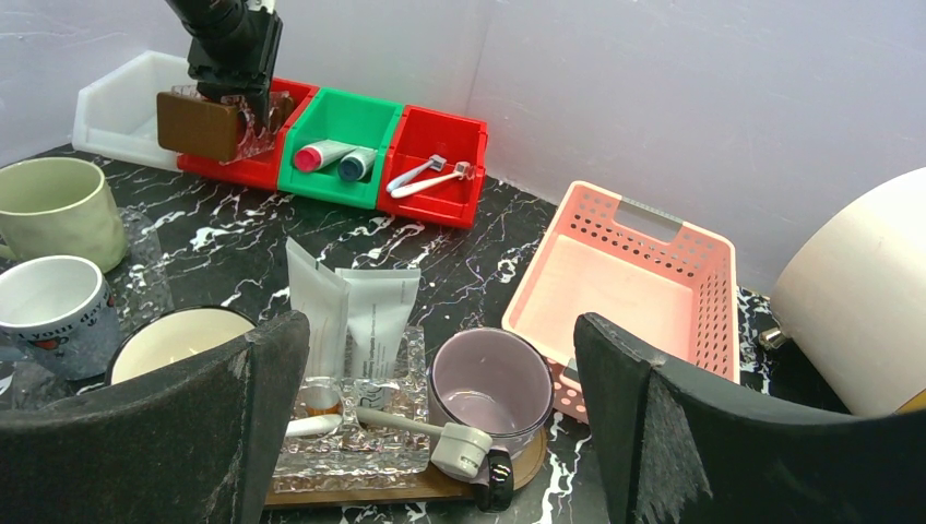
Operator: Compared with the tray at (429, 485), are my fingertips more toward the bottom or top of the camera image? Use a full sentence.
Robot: The fingertips are nearer the top of the camera image than the tray at (429, 485).
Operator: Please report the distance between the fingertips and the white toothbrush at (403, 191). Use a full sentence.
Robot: From the end effector fingertips to the white toothbrush at (403, 191) it is 16.8 in.
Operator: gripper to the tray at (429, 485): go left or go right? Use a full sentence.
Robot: To line up with the tray at (429, 485), the gripper must shift left.
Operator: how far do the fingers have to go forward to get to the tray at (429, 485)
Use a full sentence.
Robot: The remaining forward travel before the fingers are even with the tray at (429, 485) is 0.7 in.
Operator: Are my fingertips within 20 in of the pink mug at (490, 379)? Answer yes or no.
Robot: Yes.
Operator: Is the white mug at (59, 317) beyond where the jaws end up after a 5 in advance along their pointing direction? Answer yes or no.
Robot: No.
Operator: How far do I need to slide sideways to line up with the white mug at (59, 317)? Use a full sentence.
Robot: The off-center distance of the white mug at (59, 317) from the gripper centerline is 10.6 in left.
